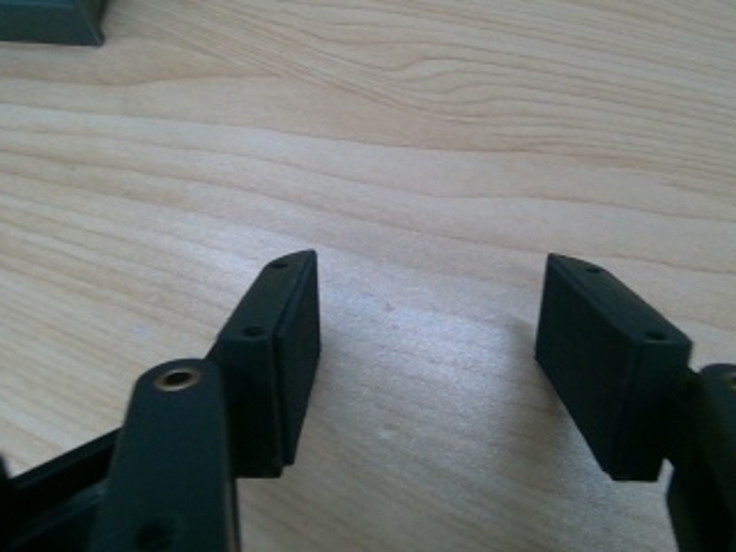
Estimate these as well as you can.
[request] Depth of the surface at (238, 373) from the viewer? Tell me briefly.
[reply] The surface at (238, 373) sits 7 centimetres from the camera.
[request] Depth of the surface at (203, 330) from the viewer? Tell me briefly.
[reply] The surface at (203, 330) sits 11 centimetres from the camera.
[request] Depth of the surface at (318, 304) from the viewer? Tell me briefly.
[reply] The surface at (318, 304) sits 11 centimetres from the camera.
